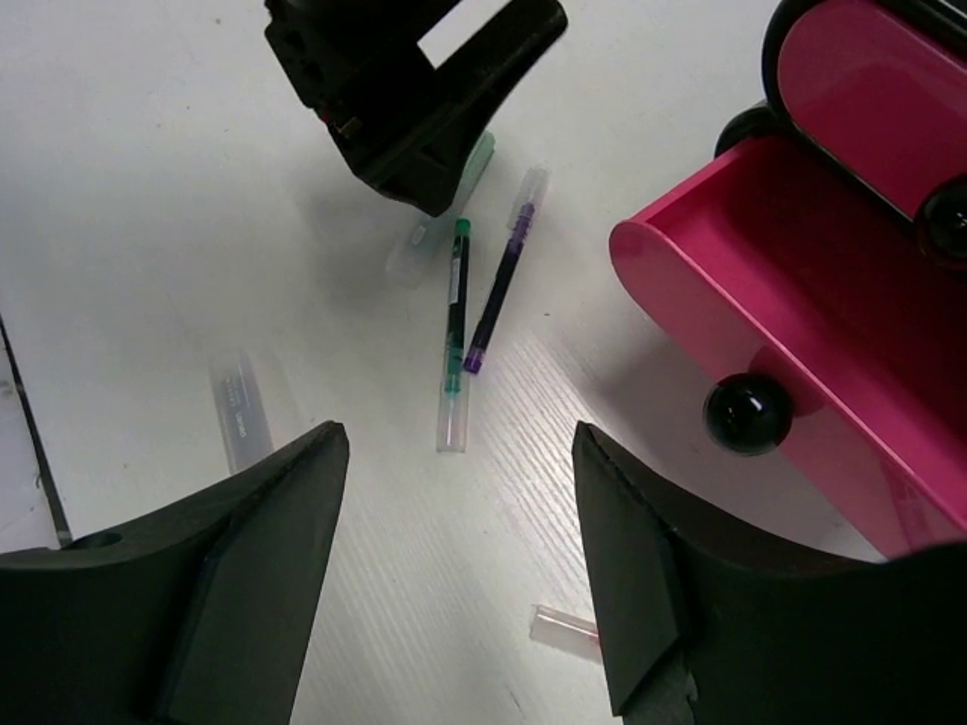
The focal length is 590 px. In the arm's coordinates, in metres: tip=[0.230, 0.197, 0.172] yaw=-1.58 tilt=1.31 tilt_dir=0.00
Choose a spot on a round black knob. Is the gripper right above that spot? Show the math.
Round black knob: at (748, 411)
Spot straight below the gripper: (481, 536)
Gap right in the picture ≈ 0.099 m
Gap up in the picture ≈ 0.027 m
Picture right, in the arm's axes = (cos(yaw), sin(yaw)) = (cos(-1.58), sin(-1.58)) = (-0.009, -1.000)
Picture up, in the arm's axes = (-sin(yaw), cos(yaw)) = (1.000, -0.009)
Move = gap right · picture right + gap up · picture up = 0.099 · (-0.009, -1.000) + 0.027 · (1.000, -0.009) = (0.026, -0.099) m
Target = tip + move = (0.230, 0.197) + (0.026, -0.099) = (0.256, 0.098) m
Distance to move = √(0.026² + (-0.099)²) = 0.102 m
Lined up (within 0.02 m)? 0.102 ≥ 0.02, so no
